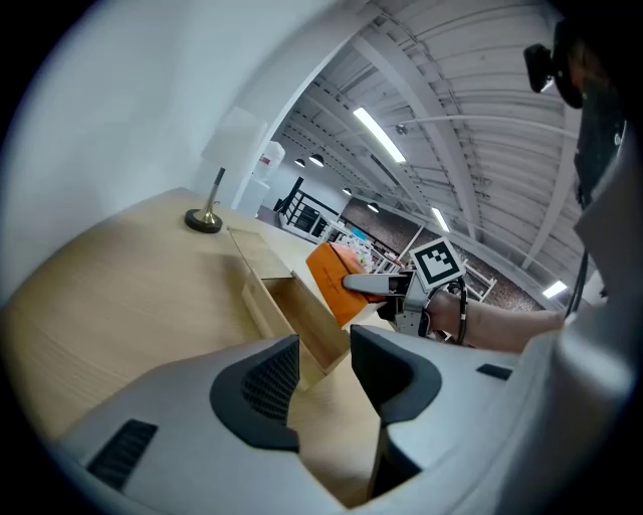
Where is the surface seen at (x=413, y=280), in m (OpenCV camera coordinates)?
(0.133, 0.035, 0.203)

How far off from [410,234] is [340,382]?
5089mm

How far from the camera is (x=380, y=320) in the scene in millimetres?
568

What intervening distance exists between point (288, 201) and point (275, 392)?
4167mm

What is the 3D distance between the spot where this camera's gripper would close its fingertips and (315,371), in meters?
0.12

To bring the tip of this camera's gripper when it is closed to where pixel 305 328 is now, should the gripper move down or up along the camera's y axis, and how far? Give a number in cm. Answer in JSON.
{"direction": "down", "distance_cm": 10.8}

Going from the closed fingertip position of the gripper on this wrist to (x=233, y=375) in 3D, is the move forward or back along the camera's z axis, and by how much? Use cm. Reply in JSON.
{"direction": "back", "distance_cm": 6.6}

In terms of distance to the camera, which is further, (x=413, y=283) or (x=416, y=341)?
(x=413, y=283)

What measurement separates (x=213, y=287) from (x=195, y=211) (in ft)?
1.06

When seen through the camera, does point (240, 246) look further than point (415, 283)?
Yes

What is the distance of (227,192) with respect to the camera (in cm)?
87.8

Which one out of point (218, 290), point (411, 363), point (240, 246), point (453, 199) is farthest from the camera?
point (453, 199)

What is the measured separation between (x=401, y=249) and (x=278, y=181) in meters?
4.70

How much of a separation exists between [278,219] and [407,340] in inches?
164.38

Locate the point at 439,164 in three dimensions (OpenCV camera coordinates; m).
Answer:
(2.270, -1.798, 2.256)

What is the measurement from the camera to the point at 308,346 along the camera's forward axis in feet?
0.94

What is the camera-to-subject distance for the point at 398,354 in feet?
0.19

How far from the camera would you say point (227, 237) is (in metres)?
0.46

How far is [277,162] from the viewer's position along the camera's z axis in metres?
1.46

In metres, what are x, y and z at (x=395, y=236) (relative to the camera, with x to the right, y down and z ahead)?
(2.358, -0.642, 4.652)

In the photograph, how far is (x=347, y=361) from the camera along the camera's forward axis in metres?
0.31

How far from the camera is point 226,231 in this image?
1.584 ft

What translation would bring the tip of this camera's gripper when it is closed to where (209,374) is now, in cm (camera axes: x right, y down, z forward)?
(-5.1, -0.8, -6.9)

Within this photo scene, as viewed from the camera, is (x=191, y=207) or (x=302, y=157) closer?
(x=191, y=207)

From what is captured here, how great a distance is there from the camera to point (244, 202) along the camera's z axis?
4.815 feet

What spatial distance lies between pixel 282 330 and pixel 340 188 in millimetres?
6001

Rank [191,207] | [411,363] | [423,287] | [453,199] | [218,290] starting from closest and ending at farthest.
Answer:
[411,363], [423,287], [218,290], [191,207], [453,199]
